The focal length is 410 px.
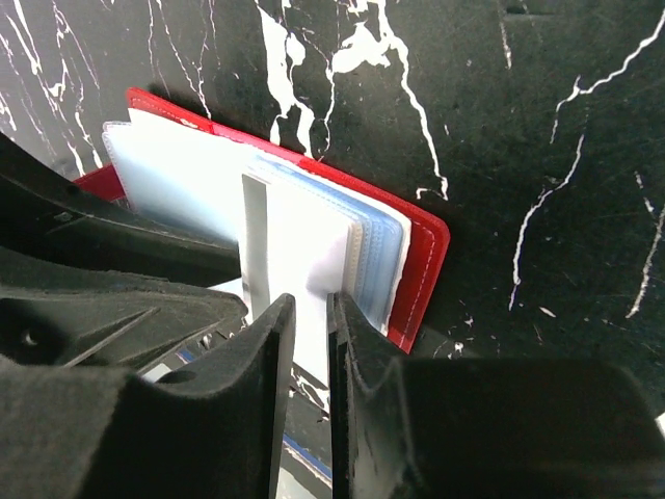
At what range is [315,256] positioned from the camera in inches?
5.93

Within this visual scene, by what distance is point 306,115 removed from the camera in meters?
0.135

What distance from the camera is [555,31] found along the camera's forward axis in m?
0.083

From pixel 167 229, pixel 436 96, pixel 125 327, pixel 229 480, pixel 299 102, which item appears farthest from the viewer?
pixel 167 229

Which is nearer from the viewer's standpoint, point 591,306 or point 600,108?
point 600,108

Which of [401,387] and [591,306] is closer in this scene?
[401,387]

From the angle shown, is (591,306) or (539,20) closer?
(539,20)

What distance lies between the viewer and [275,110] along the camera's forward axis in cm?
14.2

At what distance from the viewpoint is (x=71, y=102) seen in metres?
0.241

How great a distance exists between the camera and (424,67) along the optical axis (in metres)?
0.103

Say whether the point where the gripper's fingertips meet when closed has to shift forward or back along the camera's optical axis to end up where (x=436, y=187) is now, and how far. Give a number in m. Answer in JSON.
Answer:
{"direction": "back", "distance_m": 0.032}

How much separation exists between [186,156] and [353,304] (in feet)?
0.316

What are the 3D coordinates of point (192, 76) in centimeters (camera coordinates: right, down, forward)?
(-5.5, -7.0, 16.0)

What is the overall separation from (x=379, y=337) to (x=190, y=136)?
0.122 meters

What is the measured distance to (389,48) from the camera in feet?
0.348

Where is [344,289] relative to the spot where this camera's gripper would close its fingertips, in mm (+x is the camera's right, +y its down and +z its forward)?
(12, -4, 1)

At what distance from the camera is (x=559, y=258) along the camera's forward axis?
10.6 cm

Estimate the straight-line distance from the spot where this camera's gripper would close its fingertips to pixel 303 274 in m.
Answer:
0.015

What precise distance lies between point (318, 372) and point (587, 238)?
134 mm

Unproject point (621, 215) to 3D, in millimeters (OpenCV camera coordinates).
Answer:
(66, -9, 92)

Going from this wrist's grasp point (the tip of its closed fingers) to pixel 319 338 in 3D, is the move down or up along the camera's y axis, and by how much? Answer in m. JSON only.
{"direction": "down", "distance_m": 0.020}

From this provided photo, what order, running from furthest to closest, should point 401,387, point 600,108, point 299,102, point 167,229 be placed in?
point 167,229, point 299,102, point 600,108, point 401,387

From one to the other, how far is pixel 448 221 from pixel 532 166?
0.029m

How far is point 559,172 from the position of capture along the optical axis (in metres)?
0.095

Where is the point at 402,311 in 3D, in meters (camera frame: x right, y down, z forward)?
(0.025, 0.021, 0.147)

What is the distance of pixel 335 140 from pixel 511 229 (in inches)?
2.38
